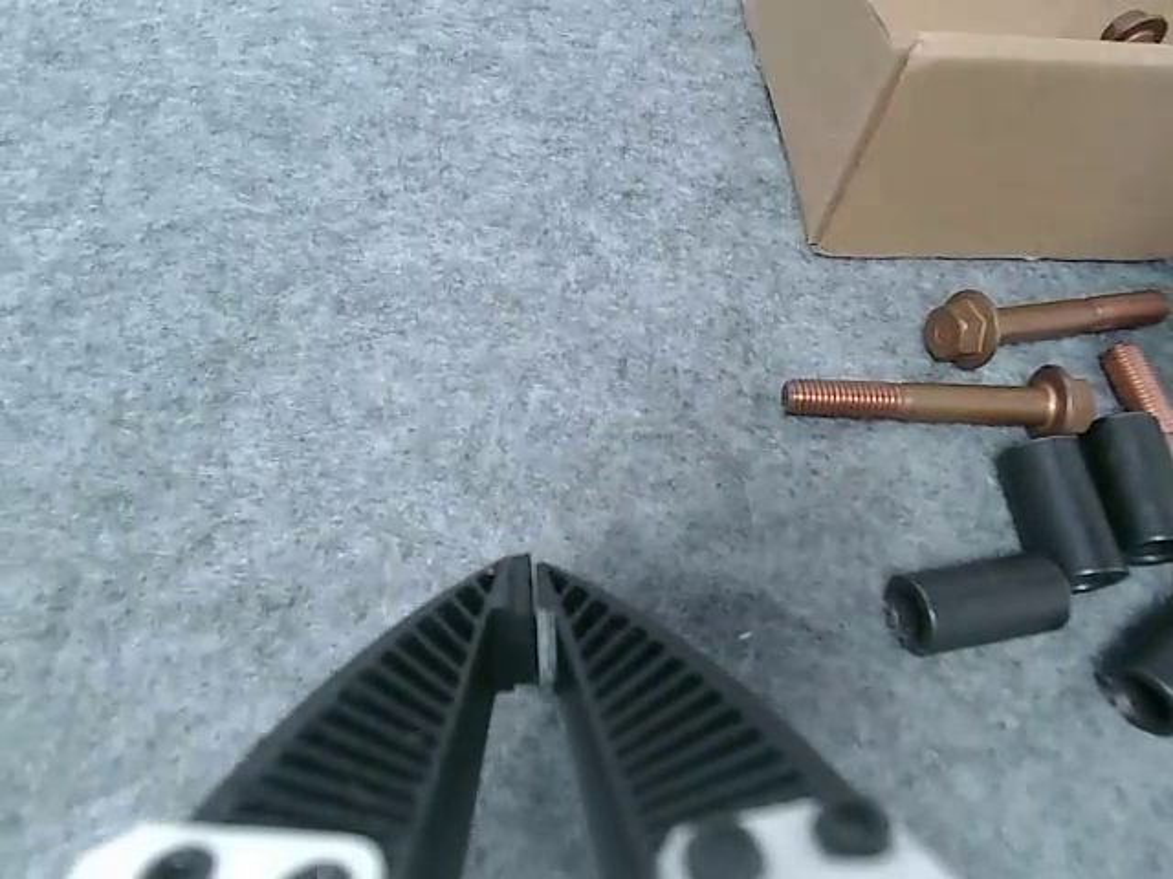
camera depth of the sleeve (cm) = 18
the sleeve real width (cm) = 2
